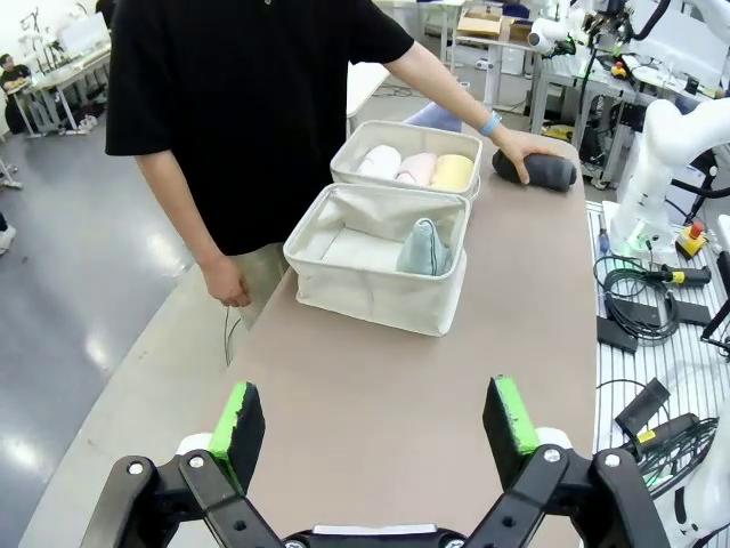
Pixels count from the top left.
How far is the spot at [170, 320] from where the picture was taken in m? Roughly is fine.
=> 1.86
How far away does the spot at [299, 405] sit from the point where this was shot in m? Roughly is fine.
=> 0.61
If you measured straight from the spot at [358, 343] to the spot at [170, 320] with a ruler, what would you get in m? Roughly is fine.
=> 1.50
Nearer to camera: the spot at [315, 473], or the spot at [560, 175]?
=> spot at [315, 473]
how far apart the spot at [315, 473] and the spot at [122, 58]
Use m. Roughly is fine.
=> 0.69
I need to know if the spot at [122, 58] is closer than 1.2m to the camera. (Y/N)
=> Y
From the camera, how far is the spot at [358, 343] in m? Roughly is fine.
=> 0.68
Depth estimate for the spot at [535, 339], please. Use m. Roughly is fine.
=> 0.66
